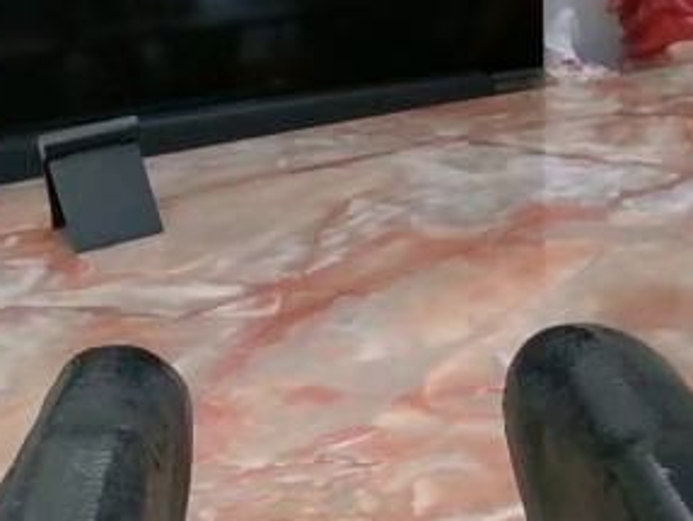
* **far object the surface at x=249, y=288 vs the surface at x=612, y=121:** surface at x=612, y=121
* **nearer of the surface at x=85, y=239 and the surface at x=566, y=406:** surface at x=566, y=406
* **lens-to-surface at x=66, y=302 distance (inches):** 22.9
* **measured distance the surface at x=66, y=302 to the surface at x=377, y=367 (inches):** 8.8
